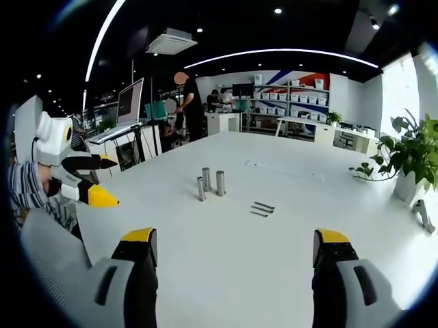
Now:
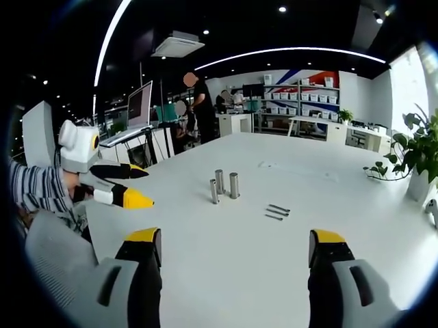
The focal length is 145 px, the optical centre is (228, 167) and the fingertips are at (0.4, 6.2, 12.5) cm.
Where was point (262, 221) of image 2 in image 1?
[248, 219]
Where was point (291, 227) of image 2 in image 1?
[277, 224]
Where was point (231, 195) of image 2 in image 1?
[218, 193]
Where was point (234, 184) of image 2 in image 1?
[220, 182]
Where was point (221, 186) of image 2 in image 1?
[207, 184]
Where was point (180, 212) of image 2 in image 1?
[168, 209]
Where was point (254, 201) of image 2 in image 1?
[240, 199]
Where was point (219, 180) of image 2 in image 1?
[206, 178]
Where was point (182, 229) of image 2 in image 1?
[170, 226]
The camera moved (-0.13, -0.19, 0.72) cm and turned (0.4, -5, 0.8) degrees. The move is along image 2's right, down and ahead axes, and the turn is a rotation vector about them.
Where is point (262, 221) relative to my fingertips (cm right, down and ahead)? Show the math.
In image 1: (248, 219)
Lens distortion: small
Without the rotation = (248, 219) rotated by (-0.4, 5, -0.8) degrees = (262, 221)
Shift in x = 262 - 262 = 0 px, too small to triangulate
Depth: about 28.0 cm
Right of the camera: about 7.1 cm
Down from the camera: about 11.2 cm
From the fingertips = (right, down, depth) - fingertips = (7.1, 11.2, 28.0) - (0.4, 6.2, 12.5) = (6.7, 5.0, 15.5) cm
Would the fingertips close on that exact spot? no
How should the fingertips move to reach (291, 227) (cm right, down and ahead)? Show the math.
In image 1: (277, 224)
Lens distortion: too large to triangulate
Depth: about 25.4 cm
Right of the camera: about 12.7 cm
Down from the camera: about 12.0 cm
From the fingertips = (right, down, depth) - fingertips = (12.7, 12.0, 25.4) - (0.4, 6.2, 12.5) = (12.3, 5.8, 12.9) cm
Would the fingertips close on that exact spot? no
